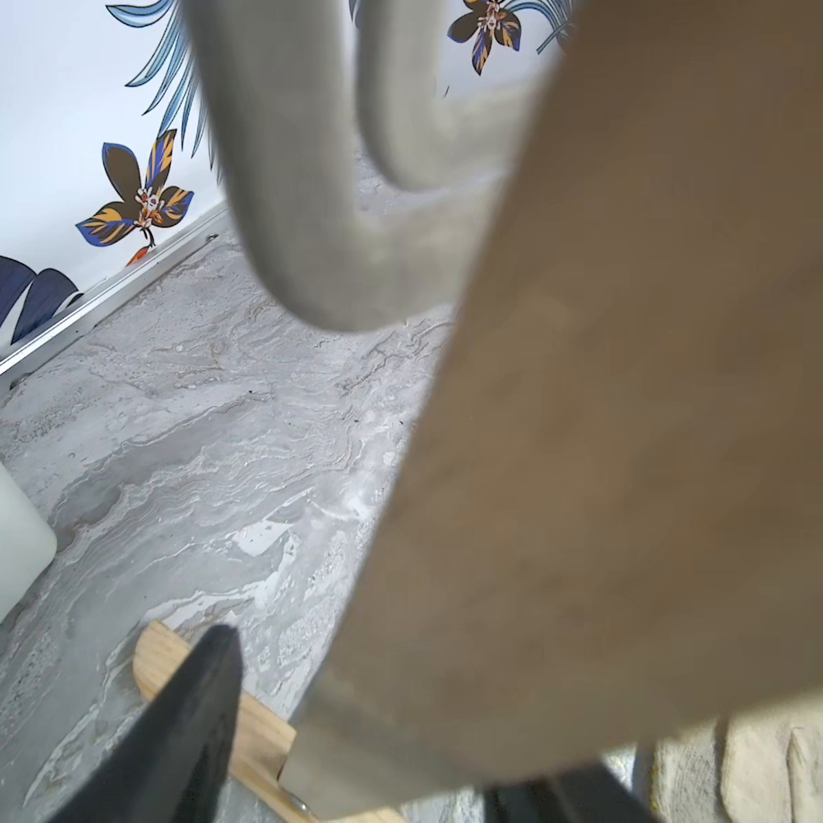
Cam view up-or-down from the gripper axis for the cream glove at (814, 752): Down.
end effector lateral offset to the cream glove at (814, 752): Right 256 mm.
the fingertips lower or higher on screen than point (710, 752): Higher.
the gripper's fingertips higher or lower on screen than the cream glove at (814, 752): Higher.
